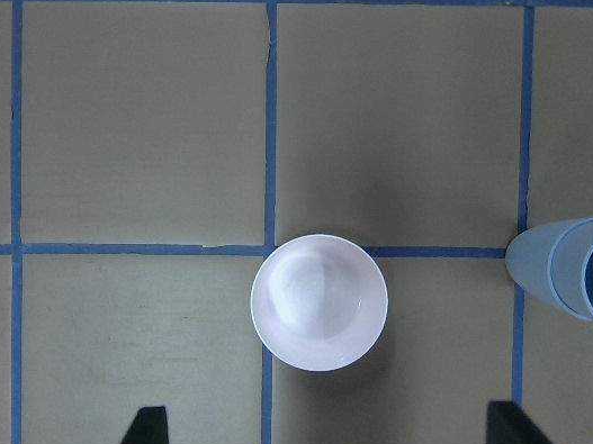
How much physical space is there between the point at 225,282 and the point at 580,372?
13.79 inches

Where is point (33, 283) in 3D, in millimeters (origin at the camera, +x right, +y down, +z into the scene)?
(-250, 59, 489)

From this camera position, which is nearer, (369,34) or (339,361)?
(339,361)

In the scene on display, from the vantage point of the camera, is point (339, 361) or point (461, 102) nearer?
point (339, 361)

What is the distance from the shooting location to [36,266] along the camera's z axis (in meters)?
0.489

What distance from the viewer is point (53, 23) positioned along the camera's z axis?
19.13 inches

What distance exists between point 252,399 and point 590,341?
0.328 metres

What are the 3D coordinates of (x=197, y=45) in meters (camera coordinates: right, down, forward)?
(-0.093, -0.166, 0.490)

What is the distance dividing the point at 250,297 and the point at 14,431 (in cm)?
26.1

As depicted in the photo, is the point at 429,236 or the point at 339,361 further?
the point at 429,236

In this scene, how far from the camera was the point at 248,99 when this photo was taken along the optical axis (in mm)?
492

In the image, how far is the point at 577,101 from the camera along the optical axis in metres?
0.501

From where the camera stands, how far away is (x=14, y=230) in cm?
48.8

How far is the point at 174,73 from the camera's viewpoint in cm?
49.0

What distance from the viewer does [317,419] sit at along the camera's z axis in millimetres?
499

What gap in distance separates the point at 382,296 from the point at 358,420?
13.4 centimetres

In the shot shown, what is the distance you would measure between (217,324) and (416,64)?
310 mm

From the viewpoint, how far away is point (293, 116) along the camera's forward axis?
0.494 m

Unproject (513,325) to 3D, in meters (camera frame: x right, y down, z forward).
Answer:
(0.207, 0.099, 0.503)

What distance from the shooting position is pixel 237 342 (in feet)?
1.625

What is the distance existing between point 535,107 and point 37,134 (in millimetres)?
470
